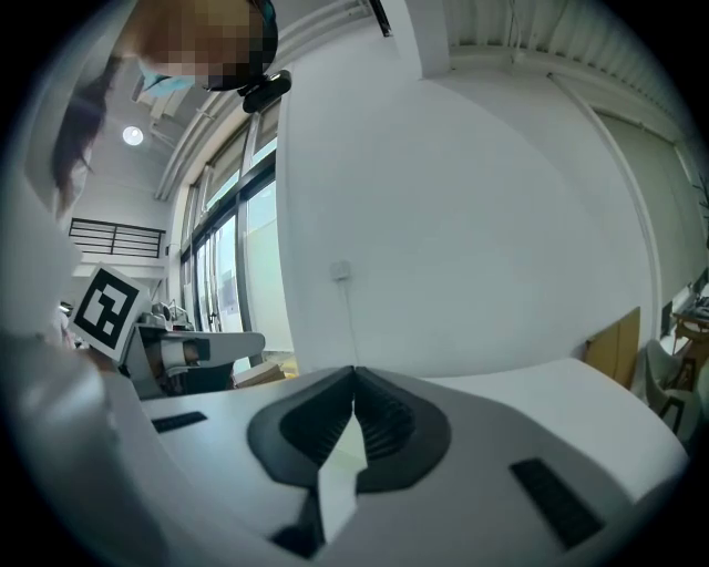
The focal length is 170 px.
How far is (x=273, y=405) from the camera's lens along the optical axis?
5.7 centimetres

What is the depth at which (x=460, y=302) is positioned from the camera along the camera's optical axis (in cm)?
59.1

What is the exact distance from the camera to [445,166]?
2.012 feet

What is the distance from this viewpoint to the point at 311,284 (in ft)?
2.80

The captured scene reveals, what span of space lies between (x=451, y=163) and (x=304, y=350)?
3.878 ft

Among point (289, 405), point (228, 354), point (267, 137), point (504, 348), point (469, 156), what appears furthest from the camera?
point (267, 137)

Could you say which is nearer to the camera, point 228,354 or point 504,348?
point 228,354

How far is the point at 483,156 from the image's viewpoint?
54.4cm

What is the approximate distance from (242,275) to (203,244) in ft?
4.77

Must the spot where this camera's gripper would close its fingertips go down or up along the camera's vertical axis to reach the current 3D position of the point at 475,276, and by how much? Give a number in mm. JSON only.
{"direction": "up", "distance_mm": 79}

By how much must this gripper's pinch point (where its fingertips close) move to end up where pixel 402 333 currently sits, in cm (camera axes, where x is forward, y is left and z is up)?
(56.8, -19.8, -16.1)

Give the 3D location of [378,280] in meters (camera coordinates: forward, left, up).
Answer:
(0.723, -0.091, 0.010)

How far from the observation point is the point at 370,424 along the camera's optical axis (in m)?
0.08

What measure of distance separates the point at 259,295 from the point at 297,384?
1.70 m

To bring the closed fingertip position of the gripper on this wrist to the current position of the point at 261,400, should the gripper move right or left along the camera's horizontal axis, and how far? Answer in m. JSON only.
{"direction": "left", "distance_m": 0.035}

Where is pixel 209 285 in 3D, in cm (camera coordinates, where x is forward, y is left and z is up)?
(185.9, 202.3, -2.9)

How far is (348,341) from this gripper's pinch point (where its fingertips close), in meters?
0.70

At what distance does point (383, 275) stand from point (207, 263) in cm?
259.5

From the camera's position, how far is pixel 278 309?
139.5 centimetres

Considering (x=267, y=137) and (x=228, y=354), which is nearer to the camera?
(x=228, y=354)

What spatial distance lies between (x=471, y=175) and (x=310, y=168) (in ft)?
2.88

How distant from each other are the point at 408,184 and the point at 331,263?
1.699ft

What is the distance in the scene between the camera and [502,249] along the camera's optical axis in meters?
0.53

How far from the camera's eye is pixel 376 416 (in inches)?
3.16

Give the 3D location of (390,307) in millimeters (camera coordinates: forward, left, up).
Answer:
(699, -141, -104)

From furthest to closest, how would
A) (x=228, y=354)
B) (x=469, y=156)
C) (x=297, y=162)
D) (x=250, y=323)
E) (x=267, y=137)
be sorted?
(x=267, y=137) > (x=250, y=323) > (x=297, y=162) > (x=469, y=156) > (x=228, y=354)
